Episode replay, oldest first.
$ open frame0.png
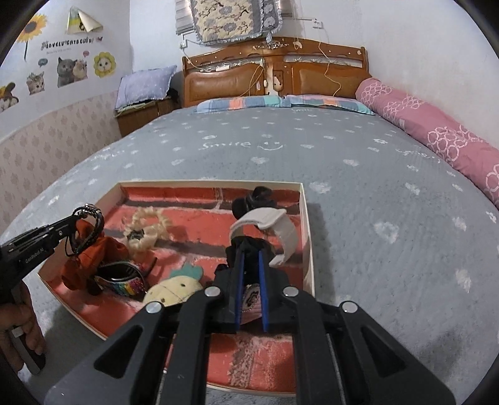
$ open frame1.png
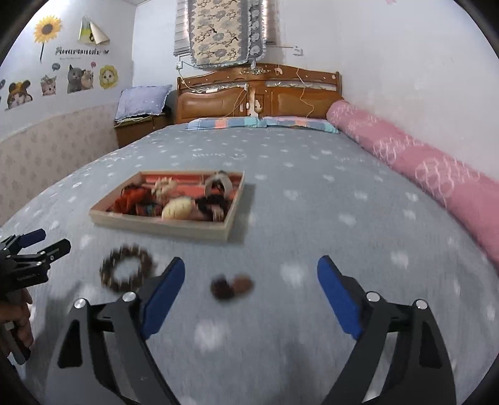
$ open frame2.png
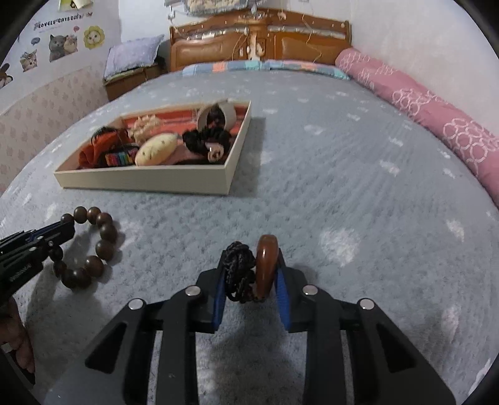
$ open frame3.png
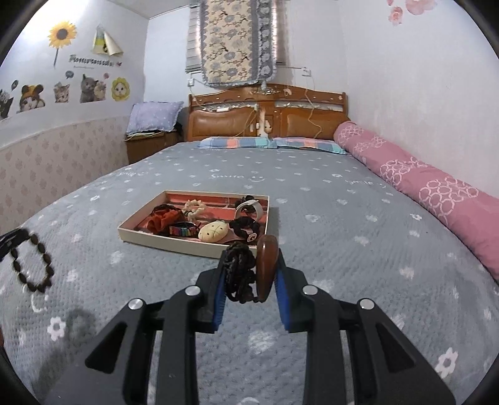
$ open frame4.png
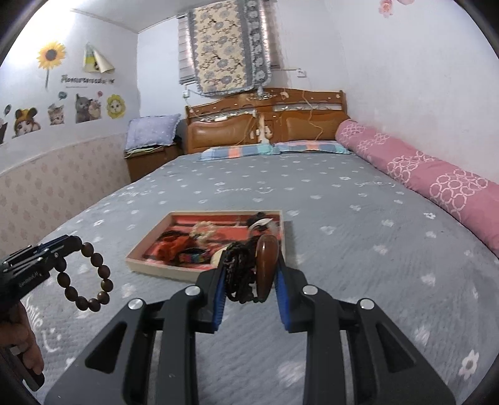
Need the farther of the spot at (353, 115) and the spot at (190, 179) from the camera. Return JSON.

{"value": "spot at (353, 115)"}

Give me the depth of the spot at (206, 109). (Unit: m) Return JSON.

{"value_m": 1.951}

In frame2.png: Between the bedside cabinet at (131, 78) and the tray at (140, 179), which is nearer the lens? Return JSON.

{"value": "tray"}

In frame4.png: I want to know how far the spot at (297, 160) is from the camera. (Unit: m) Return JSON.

{"value_m": 1.276}

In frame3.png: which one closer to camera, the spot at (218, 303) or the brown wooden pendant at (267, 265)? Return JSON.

{"value": "spot at (218, 303)"}

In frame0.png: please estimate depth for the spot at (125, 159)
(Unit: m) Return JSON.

{"value_m": 0.544}

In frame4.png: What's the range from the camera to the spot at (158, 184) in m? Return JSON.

{"value_m": 1.011}

